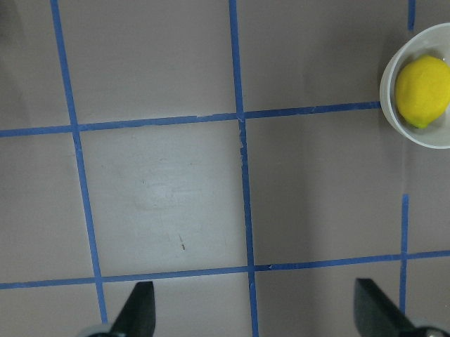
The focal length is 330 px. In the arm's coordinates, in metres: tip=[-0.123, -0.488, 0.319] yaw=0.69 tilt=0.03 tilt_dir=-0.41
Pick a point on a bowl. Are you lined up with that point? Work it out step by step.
Bowl: pixel (387, 105)
Spot straight below the gripper: (233, 177)
Gap right in the picture: about 0.192 m
Gap up in the picture: about 0.097 m
Picture right, in the arm's axes = (cos(yaw), sin(yaw)) = (cos(0.69), sin(0.69)) = (0.771, 0.637)
Picture up, in the arm's axes = (-sin(yaw), cos(yaw)) = (-0.637, 0.771)
Move = gap right * picture right + gap up * picture up = 0.192 * (0.771, 0.637) + 0.097 * (-0.637, 0.771) = (0.086, 0.197) m
Target = tip + move = (-0.123, -0.488) + (0.086, 0.197) = (-0.037, -0.291) m
Length of the move = sqrt(0.086^2 + 0.197^2) = 0.215 m
Lined up (within 0.02 m)? 0.215 >= 0.02, so no
